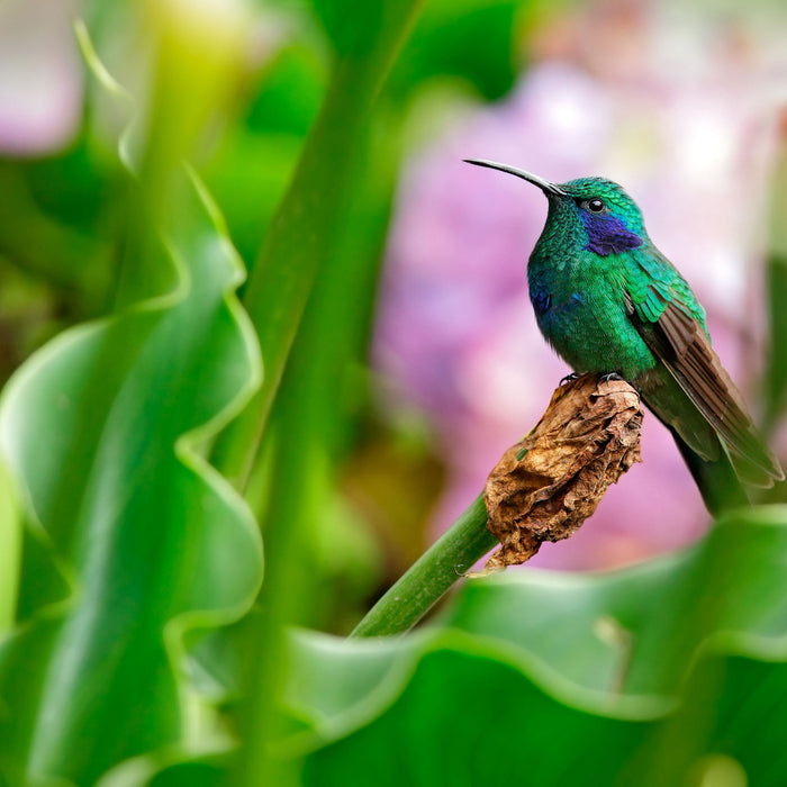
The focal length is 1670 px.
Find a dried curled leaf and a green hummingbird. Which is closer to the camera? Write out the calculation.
Dried curled leaf: pixel (562, 467), depth ~ 34.7 cm
Green hummingbird: pixel (641, 331), depth ~ 40.7 cm
Compare the depths: 34.7 < 40.7
Answer: dried curled leaf
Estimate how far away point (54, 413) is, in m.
0.401
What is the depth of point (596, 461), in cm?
34.9
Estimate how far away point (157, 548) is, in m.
0.394
